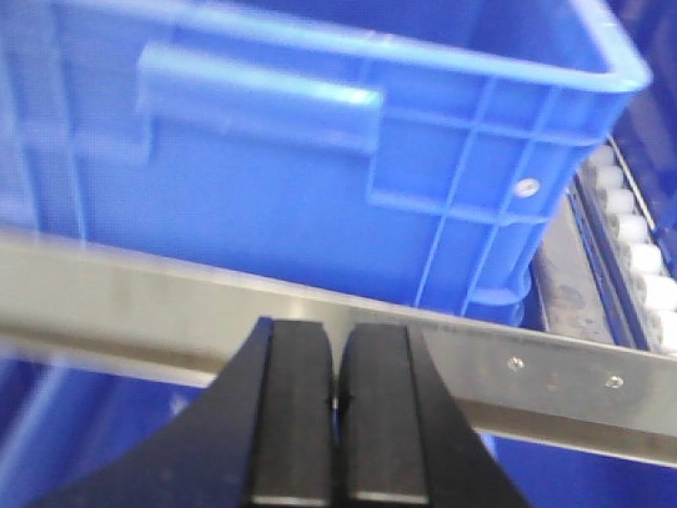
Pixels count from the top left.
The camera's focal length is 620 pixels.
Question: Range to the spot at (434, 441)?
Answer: 8.8 cm

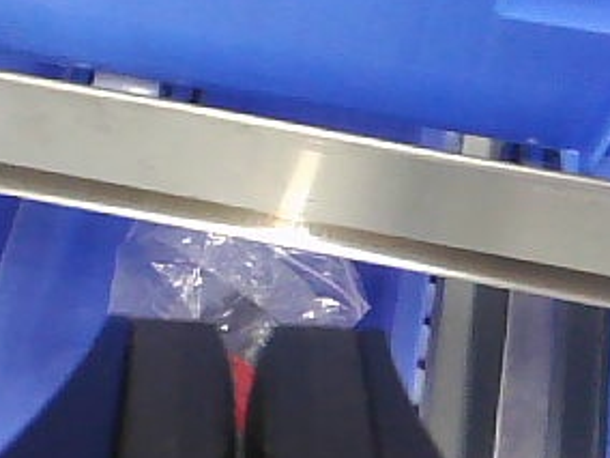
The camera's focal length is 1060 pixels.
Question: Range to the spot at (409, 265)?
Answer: 36.4 cm

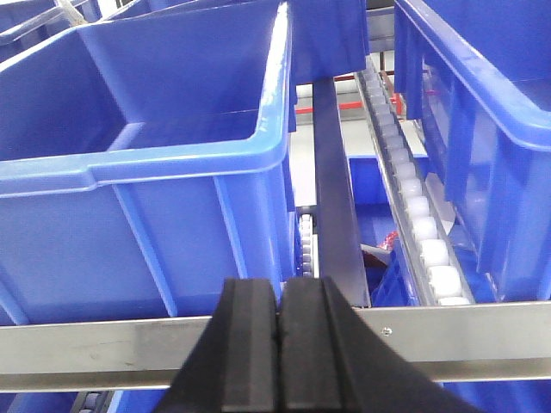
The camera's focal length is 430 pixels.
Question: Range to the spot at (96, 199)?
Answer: 27.5 cm

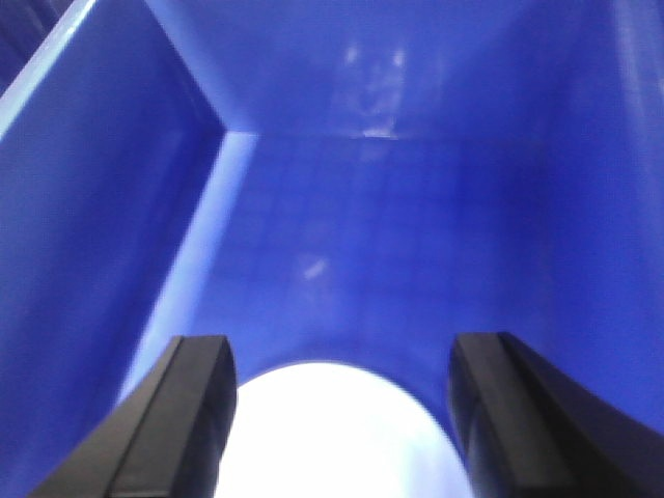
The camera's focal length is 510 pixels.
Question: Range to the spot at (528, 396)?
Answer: 8.9 cm

